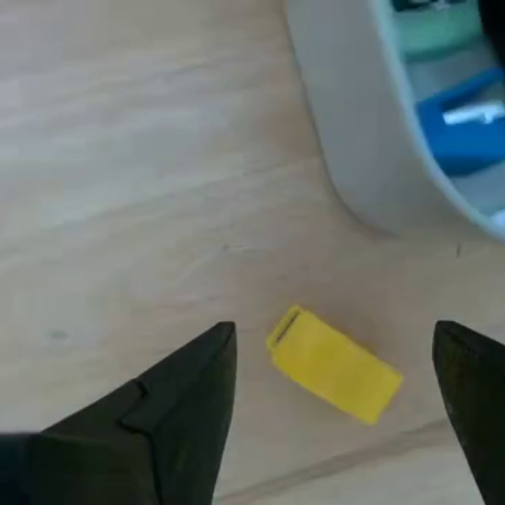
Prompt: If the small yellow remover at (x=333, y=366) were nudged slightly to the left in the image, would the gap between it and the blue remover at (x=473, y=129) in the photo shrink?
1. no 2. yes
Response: 1

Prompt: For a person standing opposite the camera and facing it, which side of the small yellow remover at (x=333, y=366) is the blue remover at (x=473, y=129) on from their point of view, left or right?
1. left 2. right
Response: 1

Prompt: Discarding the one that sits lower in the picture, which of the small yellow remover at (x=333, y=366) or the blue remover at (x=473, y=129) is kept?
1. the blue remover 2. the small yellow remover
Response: 1

